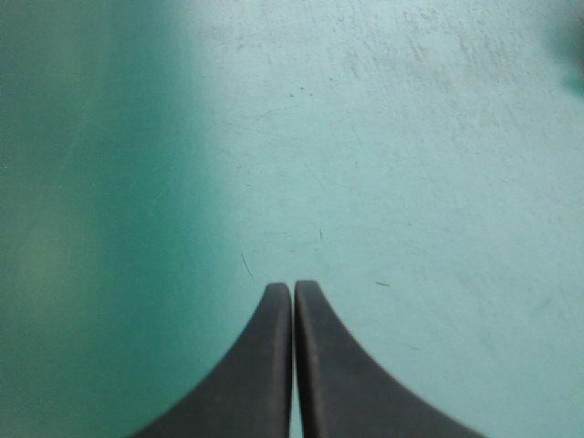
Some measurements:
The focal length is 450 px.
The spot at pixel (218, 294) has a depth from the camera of 0.27 metres.
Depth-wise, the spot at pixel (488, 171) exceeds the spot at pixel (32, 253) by 0.06 metres.
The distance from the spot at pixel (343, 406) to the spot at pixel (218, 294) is 0.22 metres.
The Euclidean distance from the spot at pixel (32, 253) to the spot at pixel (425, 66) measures 0.35 metres.
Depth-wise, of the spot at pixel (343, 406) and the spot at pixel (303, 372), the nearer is the spot at pixel (343, 406).
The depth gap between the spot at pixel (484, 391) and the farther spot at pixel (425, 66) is 0.17 metres.
